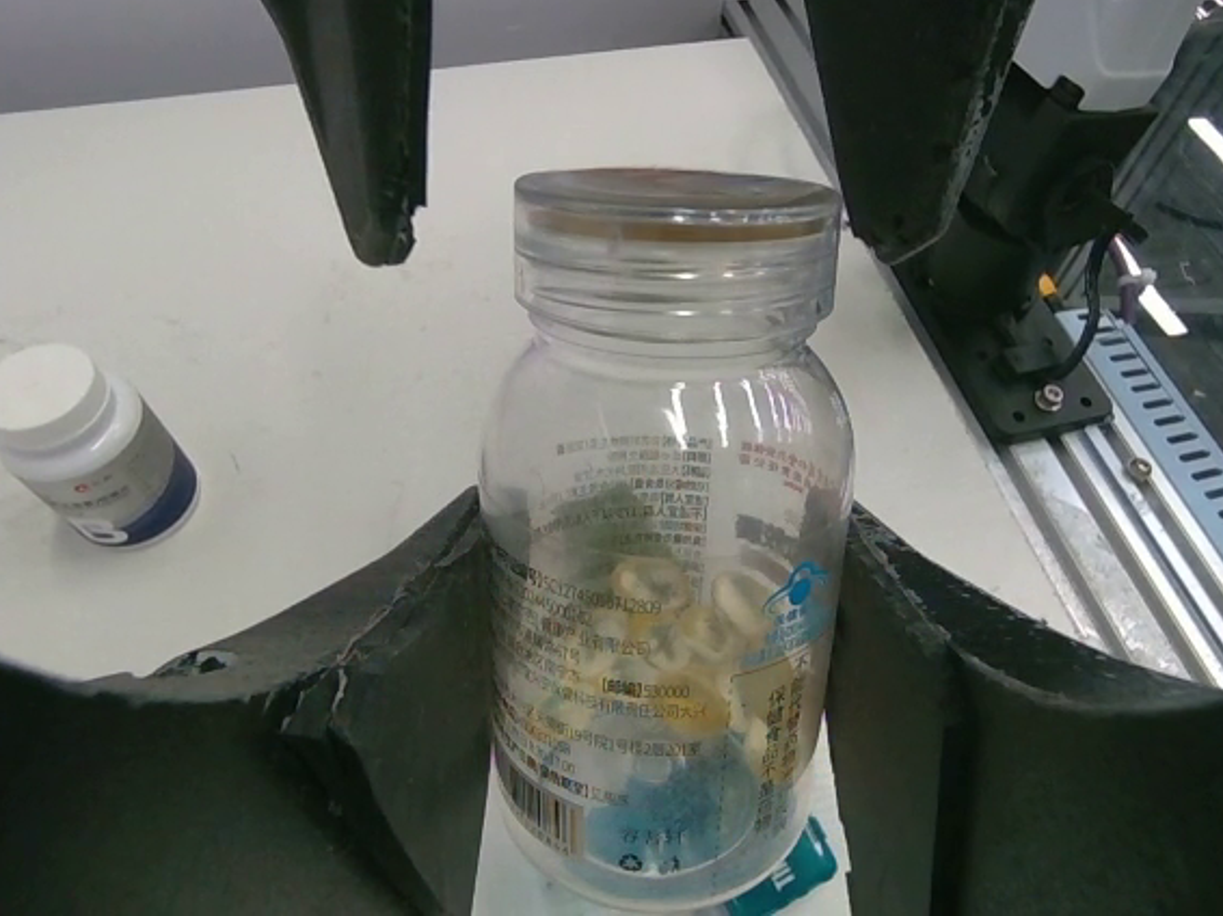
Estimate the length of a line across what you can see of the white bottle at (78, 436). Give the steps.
Physical span ≈ 9.2 cm
Edges: (1, 359), (172, 530)
Apparent span = √((172 − 1)² + (530 − 359)²) = 242 px
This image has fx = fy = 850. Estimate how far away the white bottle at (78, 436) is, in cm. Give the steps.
Depth = focal length × physical span ÷ apparent span = 850 × 9.2 ÷ 242 = 32.3 cm
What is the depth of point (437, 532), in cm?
11.7
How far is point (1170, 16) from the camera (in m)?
0.316
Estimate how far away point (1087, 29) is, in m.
0.323
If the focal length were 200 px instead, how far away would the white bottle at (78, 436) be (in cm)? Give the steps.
Depth = focal length × physical span ÷ apparent span = 200 × 9.2 ÷ 242 = 7.6 cm
